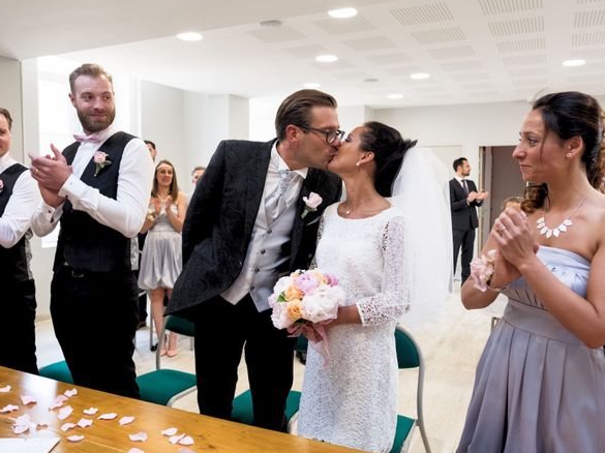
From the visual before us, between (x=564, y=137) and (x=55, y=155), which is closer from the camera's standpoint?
(x=564, y=137)

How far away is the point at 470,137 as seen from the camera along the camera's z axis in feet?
33.9

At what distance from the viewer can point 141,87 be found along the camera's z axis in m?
7.77

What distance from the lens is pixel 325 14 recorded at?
4.66 meters

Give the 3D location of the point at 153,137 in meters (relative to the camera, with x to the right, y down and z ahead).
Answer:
(-2.36, -1.42, 8.15)

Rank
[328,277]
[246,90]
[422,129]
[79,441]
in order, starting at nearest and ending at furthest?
[79,441], [328,277], [246,90], [422,129]

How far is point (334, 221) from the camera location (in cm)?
188

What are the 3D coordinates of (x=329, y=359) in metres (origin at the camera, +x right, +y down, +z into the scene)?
(0.09, 0.46, 1.80)

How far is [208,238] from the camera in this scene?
6.54 ft

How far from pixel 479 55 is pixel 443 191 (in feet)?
16.2

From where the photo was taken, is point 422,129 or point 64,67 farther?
point 422,129

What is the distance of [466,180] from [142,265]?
5.82 meters

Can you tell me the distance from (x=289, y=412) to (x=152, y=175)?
1.20 metres

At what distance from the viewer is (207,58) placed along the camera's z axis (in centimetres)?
615

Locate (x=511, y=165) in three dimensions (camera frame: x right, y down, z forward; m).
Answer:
(4.90, -1.42, 12.03)

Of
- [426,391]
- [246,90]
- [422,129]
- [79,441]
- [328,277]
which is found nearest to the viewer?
[79,441]

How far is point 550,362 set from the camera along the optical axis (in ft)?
4.57

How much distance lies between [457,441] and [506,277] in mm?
2116

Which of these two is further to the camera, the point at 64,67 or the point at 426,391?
the point at 64,67

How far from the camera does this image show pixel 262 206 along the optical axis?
1.94m

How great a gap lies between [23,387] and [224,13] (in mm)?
3174

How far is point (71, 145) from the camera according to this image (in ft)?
7.39

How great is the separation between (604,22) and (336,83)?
12.6 feet
